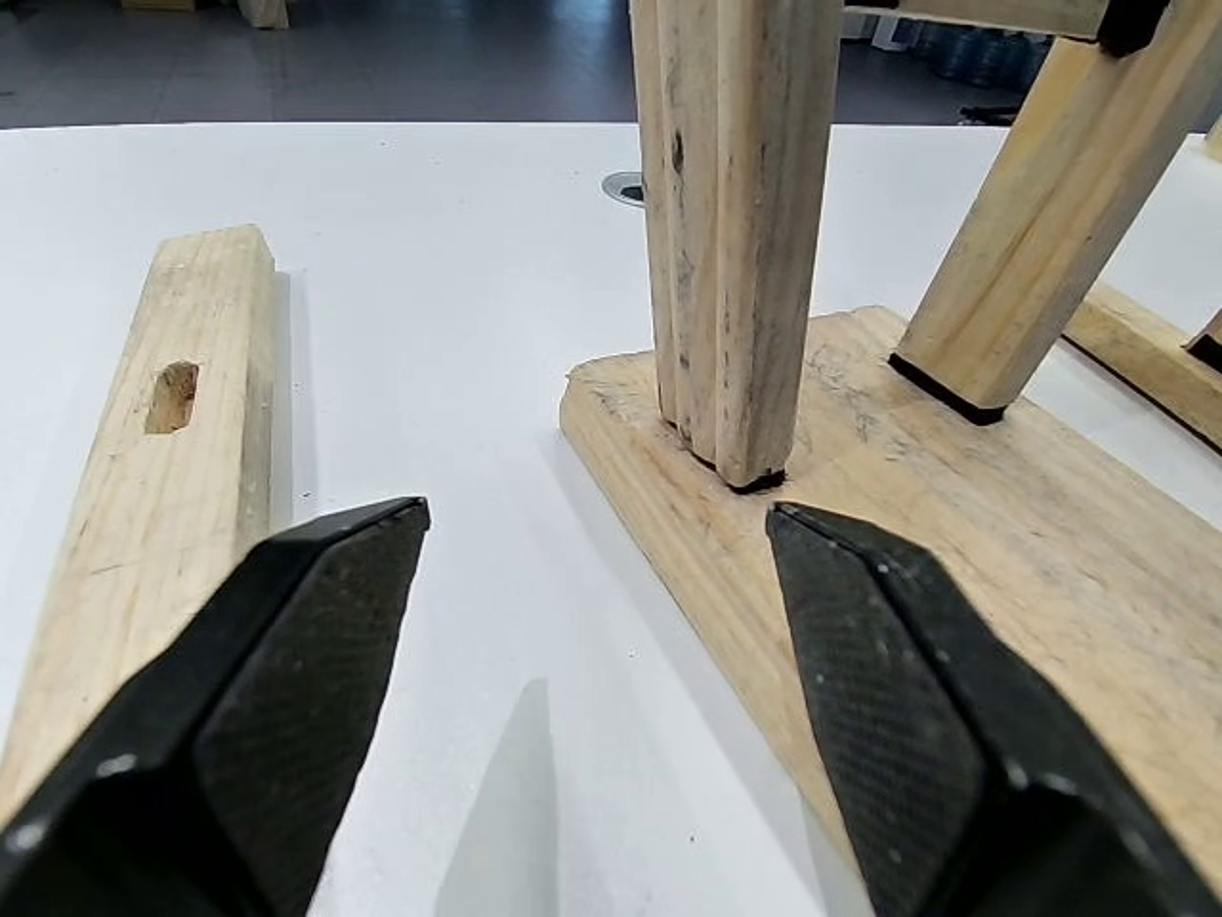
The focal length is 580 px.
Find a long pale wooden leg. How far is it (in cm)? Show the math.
Position in the image: (1096, 134)
Edge pixels: (1001, 151), (1126, 229)
Apparent size = sqrt((1126 - 1001)**2 + (229 - 151)**2) = 147 px
True size ~ 4.0 cm
Distance = focal length * true size / apparent size = 580 * 4.0 / 147 = 15.8 cm
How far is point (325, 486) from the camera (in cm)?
17.6
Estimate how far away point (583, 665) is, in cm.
14.4
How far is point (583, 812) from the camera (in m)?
0.121
